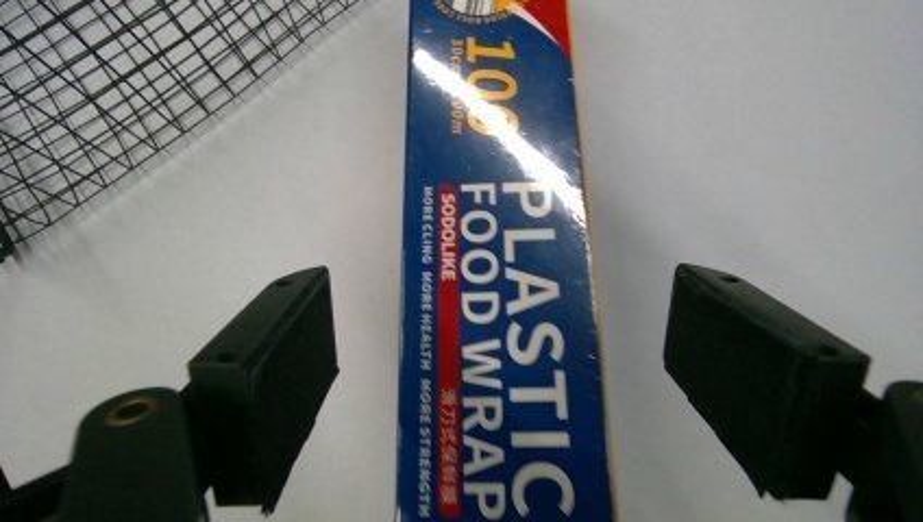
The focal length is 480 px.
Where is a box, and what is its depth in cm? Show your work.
Pixel: (501, 270)
Endpoints: (401, 261), (591, 261)
Size in pixels = 591 - 401 = 190 px
Physical size: about 5.0 cm
Distance from the camera = focal length * physical size / size in pixels = 480 * 5.0 / 190 = 12.6 cm
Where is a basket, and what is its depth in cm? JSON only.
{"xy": [131, 88], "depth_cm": 20.7}
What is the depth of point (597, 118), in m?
0.198
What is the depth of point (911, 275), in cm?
17.3
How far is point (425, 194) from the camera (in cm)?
13.3
